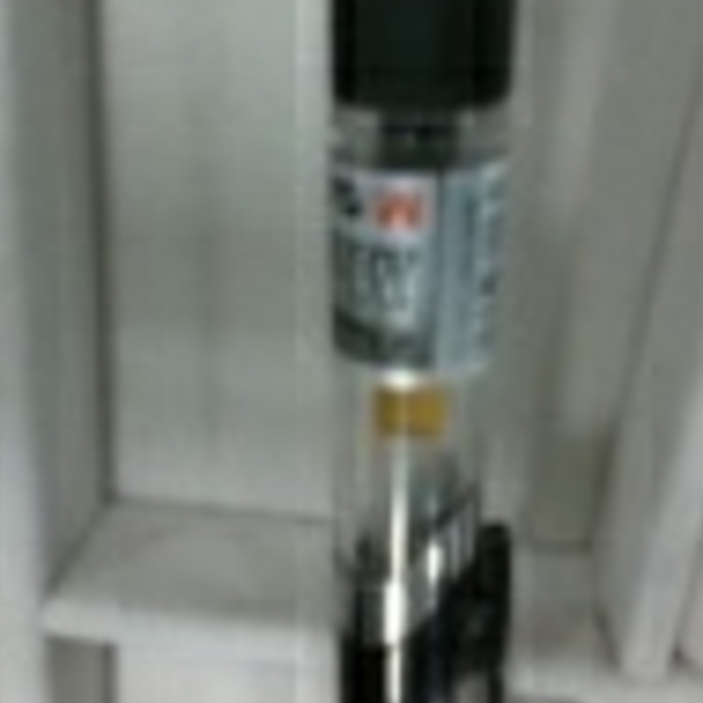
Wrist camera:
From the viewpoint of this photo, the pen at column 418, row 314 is 76 mm away.
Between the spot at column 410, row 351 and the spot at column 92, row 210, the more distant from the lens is the spot at column 92, row 210.
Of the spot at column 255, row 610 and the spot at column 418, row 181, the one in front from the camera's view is the spot at column 418, row 181.
